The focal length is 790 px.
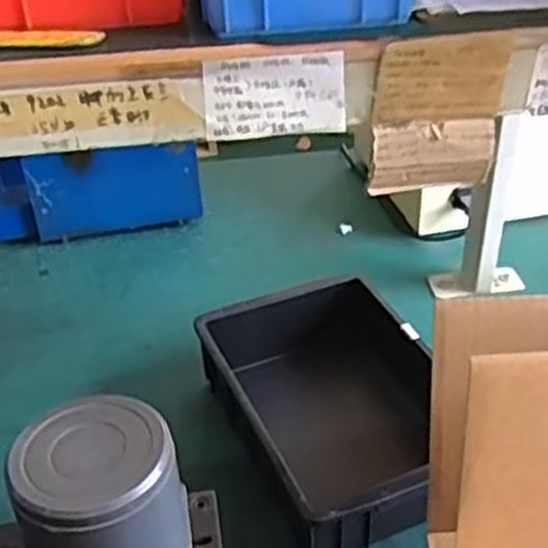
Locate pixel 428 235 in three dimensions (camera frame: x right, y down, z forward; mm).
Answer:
(213, -53, 1085)

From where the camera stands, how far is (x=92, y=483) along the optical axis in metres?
0.369

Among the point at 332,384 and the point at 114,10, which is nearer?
the point at 114,10

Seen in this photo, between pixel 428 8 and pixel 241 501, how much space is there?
0.479 meters

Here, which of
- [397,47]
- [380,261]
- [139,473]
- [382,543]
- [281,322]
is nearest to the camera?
[139,473]

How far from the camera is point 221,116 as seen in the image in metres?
0.476

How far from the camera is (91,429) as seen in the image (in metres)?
0.390

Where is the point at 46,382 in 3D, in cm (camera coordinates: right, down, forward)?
(-24.4, 11.7, 86.9)

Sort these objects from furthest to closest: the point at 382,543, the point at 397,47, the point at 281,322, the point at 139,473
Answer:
the point at 281,322 > the point at 382,543 > the point at 397,47 > the point at 139,473

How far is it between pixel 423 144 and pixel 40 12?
241mm

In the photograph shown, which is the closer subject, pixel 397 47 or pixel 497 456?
pixel 497 456

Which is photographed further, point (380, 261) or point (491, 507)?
point (380, 261)

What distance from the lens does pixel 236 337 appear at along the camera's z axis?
2.736 ft

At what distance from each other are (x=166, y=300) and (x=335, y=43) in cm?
60.8

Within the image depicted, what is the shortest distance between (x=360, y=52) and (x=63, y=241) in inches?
29.50

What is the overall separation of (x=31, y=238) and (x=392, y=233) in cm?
50.3

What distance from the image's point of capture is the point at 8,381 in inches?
34.49

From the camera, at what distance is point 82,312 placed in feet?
3.299

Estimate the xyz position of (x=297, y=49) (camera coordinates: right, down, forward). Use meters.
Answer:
(0.014, -0.129, 0.459)

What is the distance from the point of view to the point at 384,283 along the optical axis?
40.79 inches

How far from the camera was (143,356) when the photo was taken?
0.905 m

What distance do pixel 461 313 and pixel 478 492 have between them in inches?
3.96

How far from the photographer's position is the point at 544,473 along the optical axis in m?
0.401
